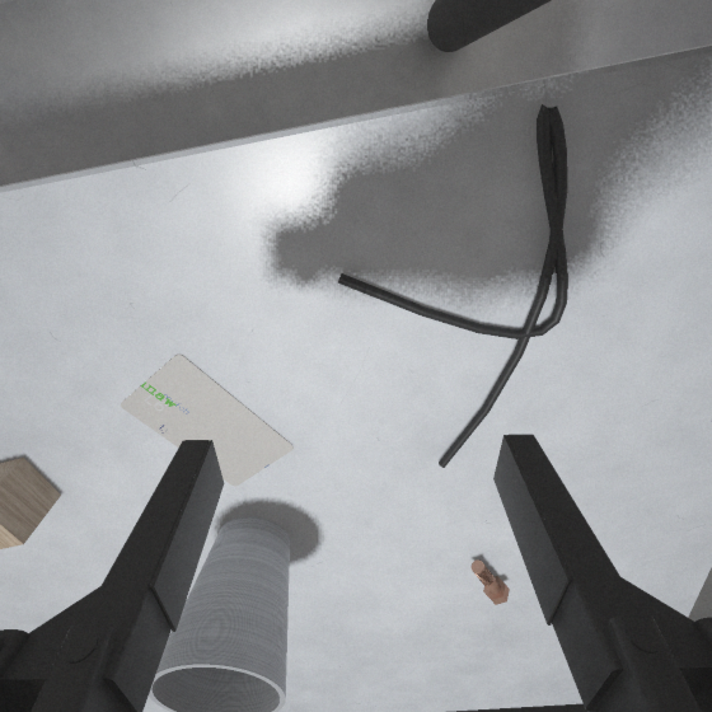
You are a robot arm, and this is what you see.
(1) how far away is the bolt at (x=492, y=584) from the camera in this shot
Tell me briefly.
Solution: Somewhere near 30.0 centimeters.
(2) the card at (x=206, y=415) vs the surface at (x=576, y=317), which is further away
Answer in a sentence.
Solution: The card at (x=206, y=415) is further.
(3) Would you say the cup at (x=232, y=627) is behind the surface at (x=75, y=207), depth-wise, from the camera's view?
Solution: Yep.
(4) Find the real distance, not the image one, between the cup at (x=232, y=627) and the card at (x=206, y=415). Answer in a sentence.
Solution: That's roughly 11.1 centimeters.
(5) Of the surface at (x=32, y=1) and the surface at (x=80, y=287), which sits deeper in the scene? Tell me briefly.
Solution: Looks like the surface at (x=32, y=1).
